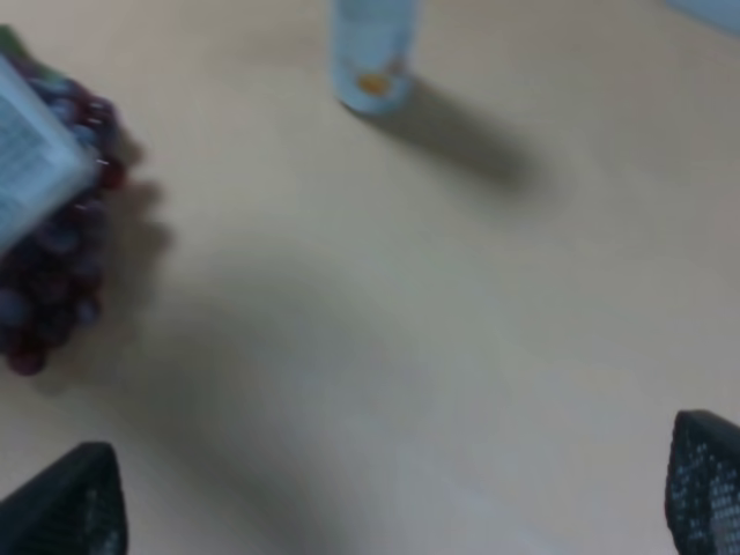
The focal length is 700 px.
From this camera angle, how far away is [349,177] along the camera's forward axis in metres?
0.43

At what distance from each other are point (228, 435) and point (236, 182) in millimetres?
149

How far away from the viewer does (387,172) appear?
0.43 metres

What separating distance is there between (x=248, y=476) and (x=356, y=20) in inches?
9.62

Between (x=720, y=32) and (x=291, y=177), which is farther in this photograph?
(x=720, y=32)

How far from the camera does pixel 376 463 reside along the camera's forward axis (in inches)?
14.28

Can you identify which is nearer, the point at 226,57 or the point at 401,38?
the point at 401,38

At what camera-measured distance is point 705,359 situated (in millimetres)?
402

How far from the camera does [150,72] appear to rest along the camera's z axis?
1.451 ft

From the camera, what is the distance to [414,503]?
1.171 ft

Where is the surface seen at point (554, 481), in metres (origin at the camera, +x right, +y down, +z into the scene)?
(0.095, 0.105, 0.368)

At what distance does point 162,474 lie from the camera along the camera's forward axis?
0.35 meters

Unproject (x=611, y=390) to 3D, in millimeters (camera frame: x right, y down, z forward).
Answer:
(131, 62, 390)

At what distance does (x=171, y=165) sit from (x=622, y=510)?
1.030 feet

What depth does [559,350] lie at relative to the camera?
396 mm

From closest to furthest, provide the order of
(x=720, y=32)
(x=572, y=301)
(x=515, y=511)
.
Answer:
(x=515, y=511), (x=572, y=301), (x=720, y=32)

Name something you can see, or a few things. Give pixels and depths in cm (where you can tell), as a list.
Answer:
- carton [34, 157]
- grapes [53, 279]: 34.2 cm
- tube [374, 53]: 40.0 cm

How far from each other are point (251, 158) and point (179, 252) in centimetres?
7.3
